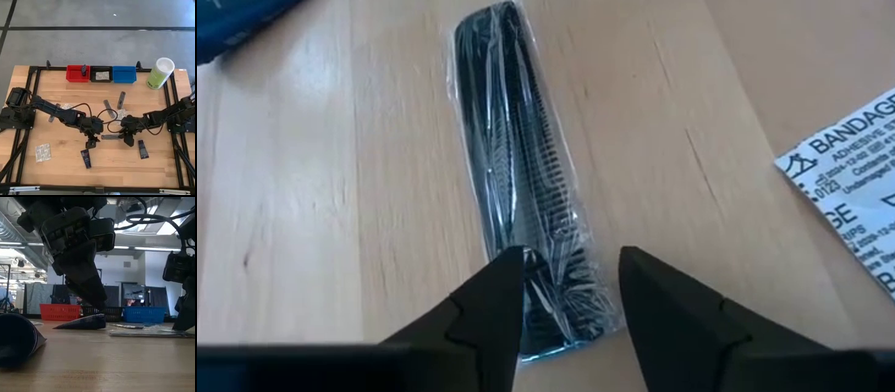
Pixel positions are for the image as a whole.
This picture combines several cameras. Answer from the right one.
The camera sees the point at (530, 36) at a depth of 0.138 metres.
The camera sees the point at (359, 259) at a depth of 0.142 metres.
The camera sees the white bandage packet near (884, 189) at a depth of 0.092 metres.
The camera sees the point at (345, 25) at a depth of 0.175 metres.
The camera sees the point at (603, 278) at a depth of 0.110 metres.
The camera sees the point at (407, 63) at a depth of 0.156 metres.
